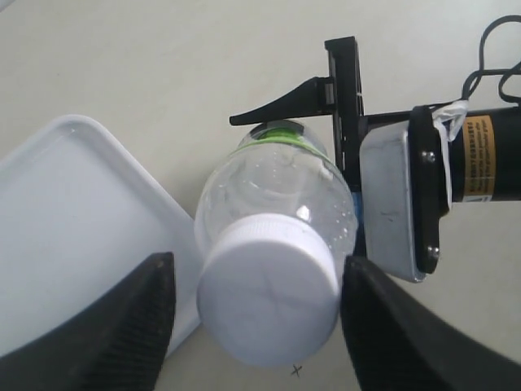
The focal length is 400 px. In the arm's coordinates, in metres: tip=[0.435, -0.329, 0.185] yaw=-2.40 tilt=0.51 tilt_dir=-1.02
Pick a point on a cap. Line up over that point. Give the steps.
Cap: at (269, 297)
Going straight down, the gripper lands at: (264, 284)
Offset right in the picture ~ -0.001 m
Offset up in the picture ~ -0.001 m
Picture right, in the arm's axes = (cos(yaw), sin(yaw)) = (cos(-2.40), sin(-2.40)) = (-0.737, -0.675)
Picture up, in the arm's axes = (-sin(yaw), cos(yaw)) = (0.675, -0.737)
Move = offset right * picture right + offset up * picture up = -0.001 * (-0.737, -0.675) + (-0.001) * (0.675, -0.737) = (0.000, 0.001) m
New position = tip + move = (0.435, -0.329) + (0.000, 0.001) = (0.435, -0.328) m
Length of the move = sqrt(0.000**2 + 0.001**2) = 0.001 m
Lined up before the move (within 0.02 m)? 0.001 < 0.02, so yes
